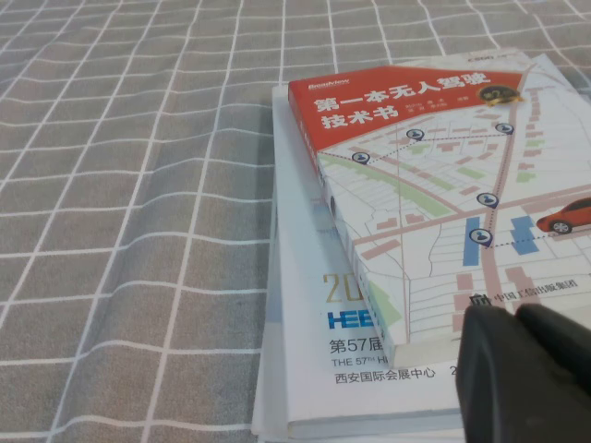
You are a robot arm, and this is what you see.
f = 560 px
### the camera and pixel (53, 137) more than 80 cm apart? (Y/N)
N

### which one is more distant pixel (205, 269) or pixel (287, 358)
pixel (205, 269)

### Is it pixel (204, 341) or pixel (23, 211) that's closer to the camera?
pixel (204, 341)

